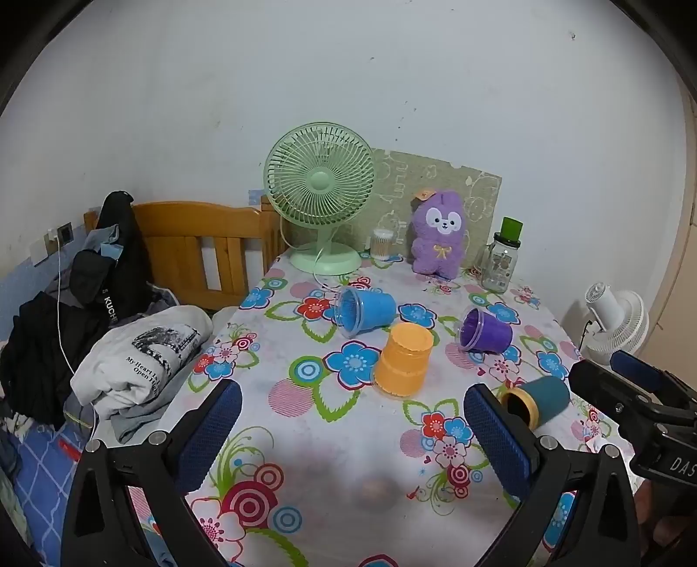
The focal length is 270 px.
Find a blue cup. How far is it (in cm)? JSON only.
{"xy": [366, 312], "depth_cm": 39.0}
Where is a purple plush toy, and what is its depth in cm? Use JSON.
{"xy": [438, 237], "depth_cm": 59.8}
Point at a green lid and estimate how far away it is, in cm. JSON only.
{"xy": [512, 229], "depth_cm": 52.5}
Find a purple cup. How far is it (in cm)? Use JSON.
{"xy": [485, 330], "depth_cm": 37.0}
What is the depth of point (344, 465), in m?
0.238
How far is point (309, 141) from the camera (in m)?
0.413
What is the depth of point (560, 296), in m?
0.736
